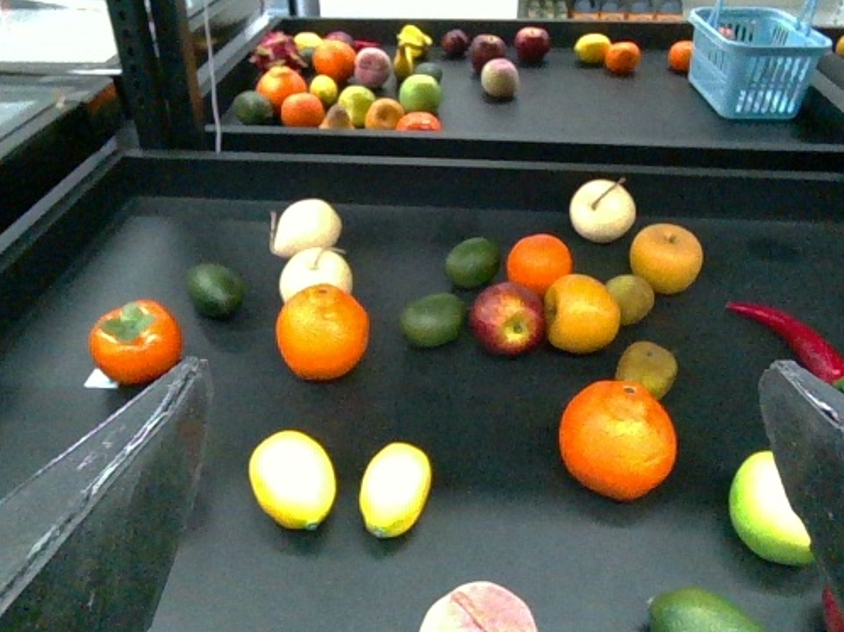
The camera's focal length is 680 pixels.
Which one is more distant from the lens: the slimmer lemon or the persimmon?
The persimmon
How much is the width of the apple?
7.9 cm
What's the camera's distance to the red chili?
74.4 cm
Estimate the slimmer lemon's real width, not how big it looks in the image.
5.7 cm
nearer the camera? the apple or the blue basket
The apple
